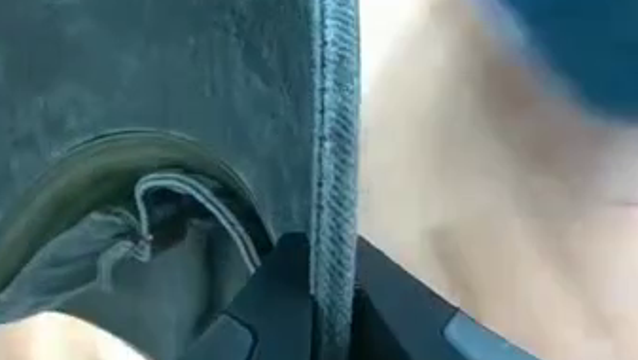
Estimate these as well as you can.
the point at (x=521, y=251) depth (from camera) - 0.261 meters
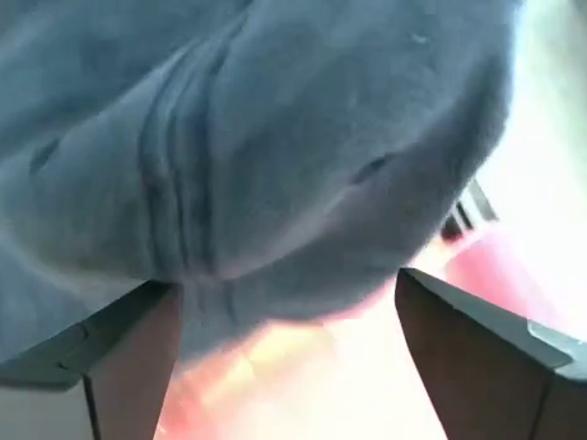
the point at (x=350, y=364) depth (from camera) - 0.273 meters
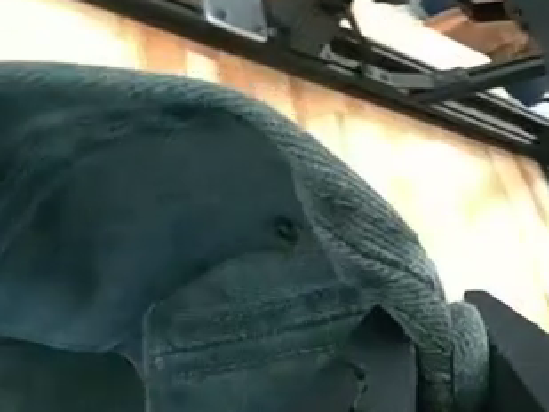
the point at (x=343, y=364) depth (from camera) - 0.073 meters
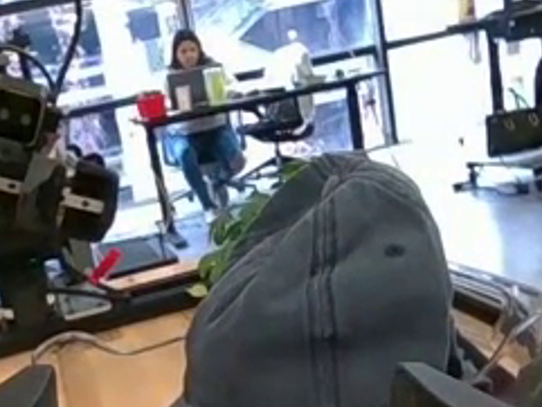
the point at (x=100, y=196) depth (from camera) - 0.609 meters
